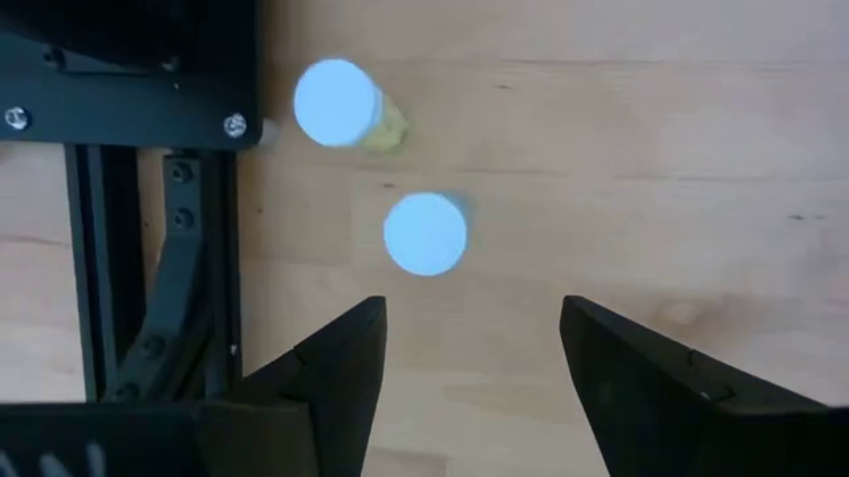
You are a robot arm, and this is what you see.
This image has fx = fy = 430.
(1) How far to the side of the end effector does the white cap at pixel 337,93 lie?
Solution: Left by 1.5 inches.
(2) What forward distance along the gripper's axis separates the fingertips from the white cap at pixel 337,93?
Solution: 1.8 inches.
